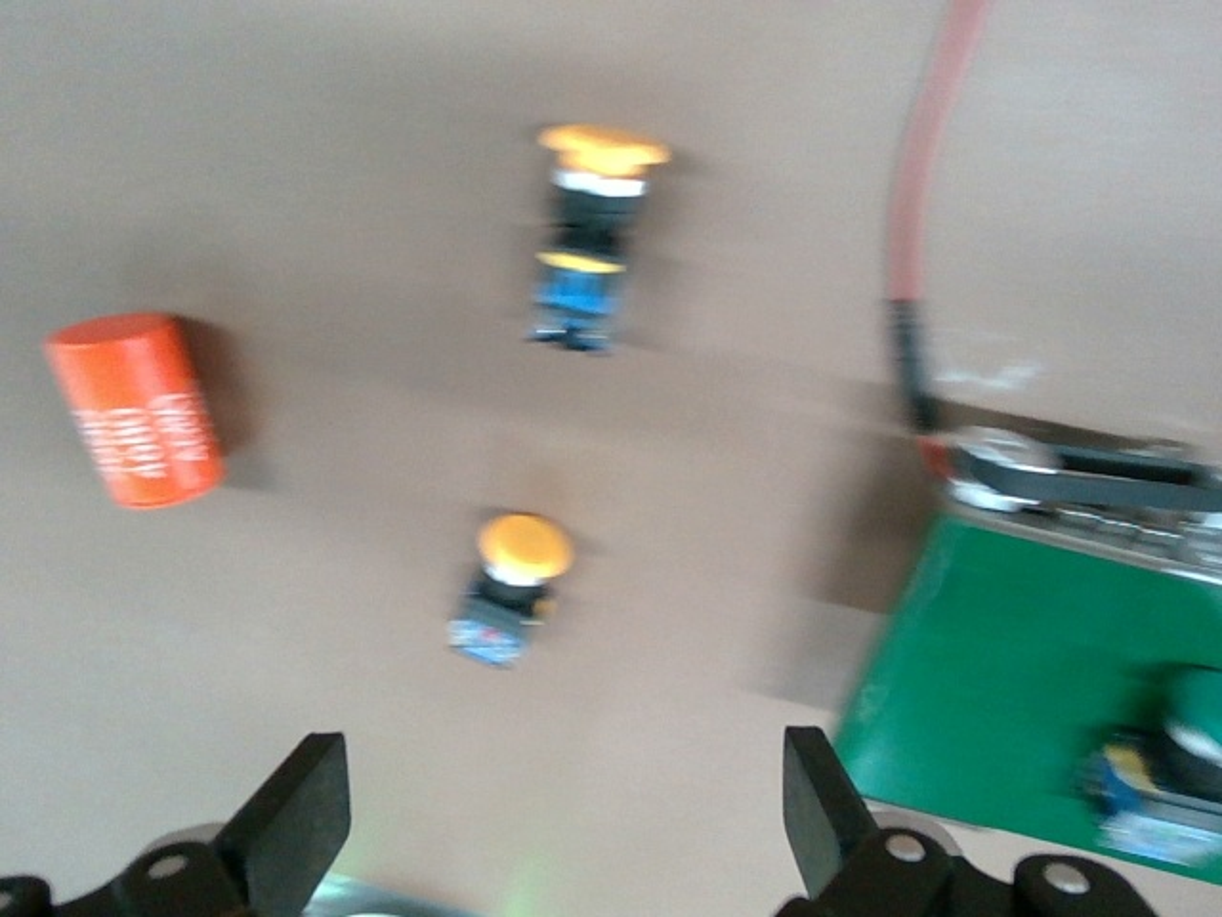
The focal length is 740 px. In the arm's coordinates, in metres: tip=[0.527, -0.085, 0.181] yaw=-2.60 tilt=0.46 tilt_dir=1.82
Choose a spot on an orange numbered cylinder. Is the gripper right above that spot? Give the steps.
Orange numbered cylinder: pixel (125, 373)
Spot straight below the gripper: (652, 394)
Error right in the picture ≈ -0.222 m
Error up in the picture ≈ 0.017 m
Picture right, in the arm's axes = (cos(yaw), sin(yaw)) = (cos(-2.60), sin(-2.60)) = (-0.857, -0.516)
Picture up, in the arm's axes = (-sin(yaw), cos(yaw)) = (0.516, -0.857)
Move = error right × picture right + error up × picture up = -0.222 × (-0.857, -0.516) + 0.017 × (0.516, -0.857) = (0.199, 0.100) m
New position = tip + move = (0.527, -0.085) + (0.199, 0.100) = (0.726, 0.015) m
Length of the move = √(0.199² + 0.100²) = 0.223 m
Lined up (within 0.02 m)? 0.223 ≥ 0.02, so no
